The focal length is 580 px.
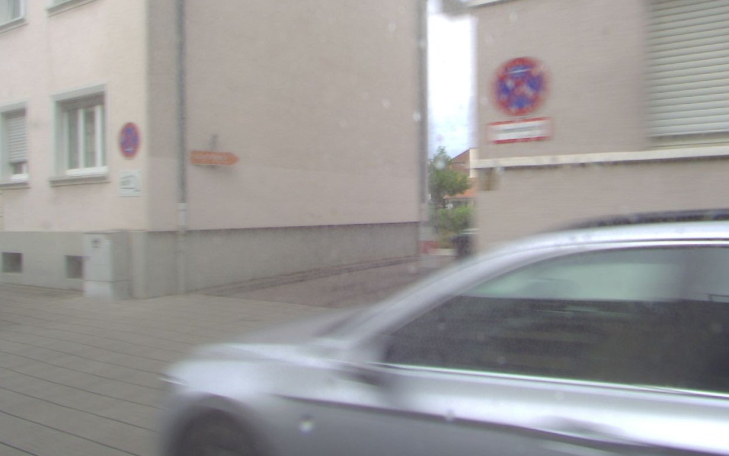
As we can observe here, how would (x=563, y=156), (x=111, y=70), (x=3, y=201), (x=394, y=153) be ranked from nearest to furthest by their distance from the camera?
(x=563, y=156) → (x=111, y=70) → (x=3, y=201) → (x=394, y=153)

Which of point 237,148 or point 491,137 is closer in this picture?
point 491,137

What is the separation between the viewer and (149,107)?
379 inches

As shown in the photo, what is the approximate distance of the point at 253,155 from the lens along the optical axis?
11.5 metres

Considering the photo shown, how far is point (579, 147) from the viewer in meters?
5.42

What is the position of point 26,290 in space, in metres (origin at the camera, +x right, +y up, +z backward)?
(-6.13, -1.09, -10.96)

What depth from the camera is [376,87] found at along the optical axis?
1499 centimetres

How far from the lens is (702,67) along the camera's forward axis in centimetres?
494

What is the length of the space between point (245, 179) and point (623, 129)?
7706 mm

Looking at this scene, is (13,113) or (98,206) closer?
(98,206)

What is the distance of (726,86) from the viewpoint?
486 centimetres

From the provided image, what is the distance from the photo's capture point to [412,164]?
16.6 meters

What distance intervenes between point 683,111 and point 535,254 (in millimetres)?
4061

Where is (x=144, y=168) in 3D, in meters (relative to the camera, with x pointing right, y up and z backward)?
(-3.59, 0.95, -9.69)

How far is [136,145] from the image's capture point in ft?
32.2

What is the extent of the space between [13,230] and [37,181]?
4.24 ft

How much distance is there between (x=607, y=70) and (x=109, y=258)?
7.92 meters

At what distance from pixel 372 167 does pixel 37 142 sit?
733 cm

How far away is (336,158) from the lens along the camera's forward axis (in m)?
13.7

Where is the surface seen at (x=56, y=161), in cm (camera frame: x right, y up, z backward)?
(-581, 121, -1130)

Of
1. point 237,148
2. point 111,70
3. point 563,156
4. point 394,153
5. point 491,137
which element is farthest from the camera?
point 394,153

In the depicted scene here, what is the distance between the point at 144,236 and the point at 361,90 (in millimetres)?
6866

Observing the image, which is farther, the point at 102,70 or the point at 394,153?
the point at 394,153
